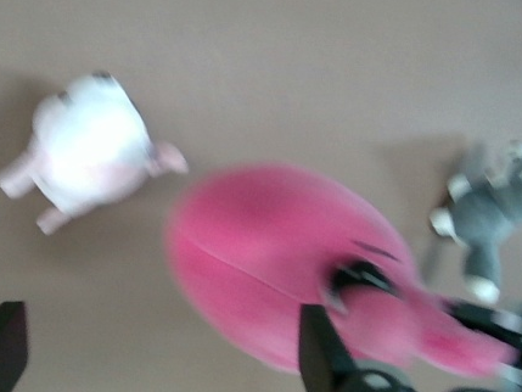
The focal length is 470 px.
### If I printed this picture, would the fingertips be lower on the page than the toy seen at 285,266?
Yes.

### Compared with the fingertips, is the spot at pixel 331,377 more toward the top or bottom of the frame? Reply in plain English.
The spot at pixel 331,377 is closer to the bottom edge than the fingertips.

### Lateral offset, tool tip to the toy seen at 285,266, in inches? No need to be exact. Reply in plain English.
About 3 inches right, I think.

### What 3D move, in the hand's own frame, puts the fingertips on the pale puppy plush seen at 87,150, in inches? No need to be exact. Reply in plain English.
It's 3 inches left, 2 inches up and 9 inches forward.

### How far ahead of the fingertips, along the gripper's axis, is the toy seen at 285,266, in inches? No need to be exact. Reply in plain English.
6 inches or so.

